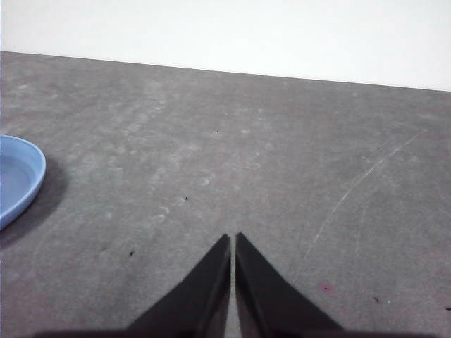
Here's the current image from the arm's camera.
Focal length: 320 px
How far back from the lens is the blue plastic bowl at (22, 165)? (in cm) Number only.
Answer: 34.9
